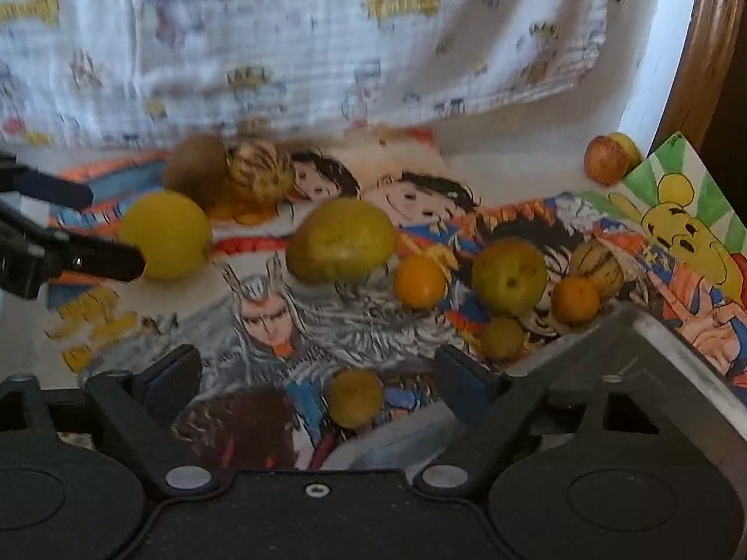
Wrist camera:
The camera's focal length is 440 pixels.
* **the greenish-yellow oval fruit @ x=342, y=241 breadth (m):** 0.066
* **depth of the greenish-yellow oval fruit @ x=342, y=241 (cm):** 26.0
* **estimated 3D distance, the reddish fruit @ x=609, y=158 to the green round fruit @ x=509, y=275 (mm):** 350
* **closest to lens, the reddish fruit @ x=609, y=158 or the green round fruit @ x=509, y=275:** green round fruit
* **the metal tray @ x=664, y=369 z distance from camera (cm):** 24.0
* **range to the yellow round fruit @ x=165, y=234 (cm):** 24.7
